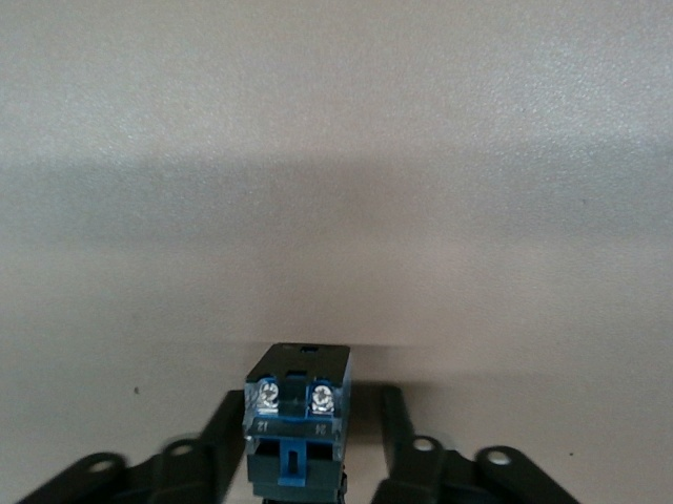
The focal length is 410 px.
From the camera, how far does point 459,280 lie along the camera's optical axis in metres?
0.142

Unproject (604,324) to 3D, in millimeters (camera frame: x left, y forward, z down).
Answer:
(-92, 141, 24)

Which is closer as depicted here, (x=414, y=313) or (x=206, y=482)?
(x=206, y=482)

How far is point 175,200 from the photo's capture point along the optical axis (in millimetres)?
144

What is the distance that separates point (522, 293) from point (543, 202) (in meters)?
0.032

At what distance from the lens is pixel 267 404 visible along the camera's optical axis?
0.123m

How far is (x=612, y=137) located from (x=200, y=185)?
0.136 metres

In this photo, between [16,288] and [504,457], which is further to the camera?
[16,288]

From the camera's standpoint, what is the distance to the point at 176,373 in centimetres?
16.1

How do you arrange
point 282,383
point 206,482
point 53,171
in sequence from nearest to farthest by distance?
1. point 206,482
2. point 282,383
3. point 53,171

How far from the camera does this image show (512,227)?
0.136m

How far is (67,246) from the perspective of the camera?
15.2cm

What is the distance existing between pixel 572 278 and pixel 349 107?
0.095 m

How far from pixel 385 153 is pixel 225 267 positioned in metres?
0.070

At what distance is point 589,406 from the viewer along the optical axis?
0.486ft

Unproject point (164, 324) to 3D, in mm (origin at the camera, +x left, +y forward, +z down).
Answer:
(67, 156, 26)

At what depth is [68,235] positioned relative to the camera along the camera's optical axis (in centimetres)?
15.1

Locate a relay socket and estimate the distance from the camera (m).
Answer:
(298, 418), 0.122 m
